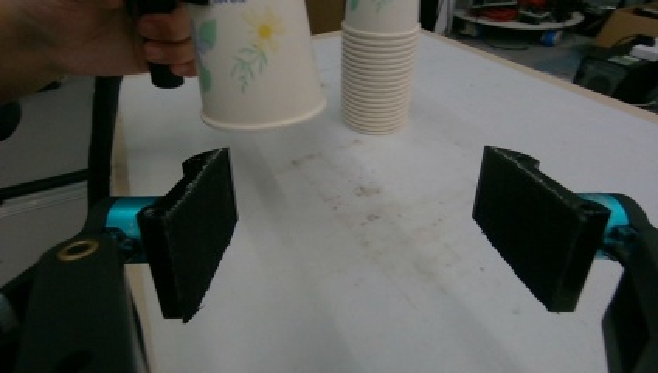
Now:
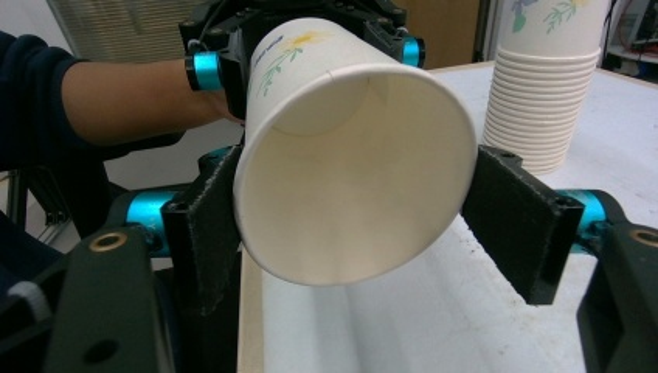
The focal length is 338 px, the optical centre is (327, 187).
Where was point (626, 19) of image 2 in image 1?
out of view
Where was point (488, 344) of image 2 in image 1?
[346, 280]
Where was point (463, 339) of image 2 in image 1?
[327, 281]
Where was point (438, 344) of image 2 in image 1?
[308, 289]
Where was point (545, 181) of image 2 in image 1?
[392, 139]
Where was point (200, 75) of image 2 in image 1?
moved
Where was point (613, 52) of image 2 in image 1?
[458, 15]
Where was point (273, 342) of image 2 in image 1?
[160, 323]
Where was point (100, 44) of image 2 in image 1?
out of view
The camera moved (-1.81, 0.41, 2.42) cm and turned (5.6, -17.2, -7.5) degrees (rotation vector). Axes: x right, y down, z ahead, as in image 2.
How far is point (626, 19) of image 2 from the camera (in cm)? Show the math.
Same point in image 1: out of view, so can't triangulate
Depth by eye: about 225.4 cm
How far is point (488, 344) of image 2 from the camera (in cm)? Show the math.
Same point in image 1: (346, 280)
Lens distortion: small
Without the rotation = (346, 280) rotated by (-5.6, 17.2, 7.5) degrees = (439, 333)
Parallax in x = 439 - 488 = -49 px
Pixels from centre = 439 - 327 = 112 px
Depth = (focal length * move right - pixels from centre * move ahead) / parallax = (338 * (-1.81) - 112 * 2.42) / (-49) = (-611.78 - 271.04) / (-49) = -882.82 / (-49) = 18.0 cm
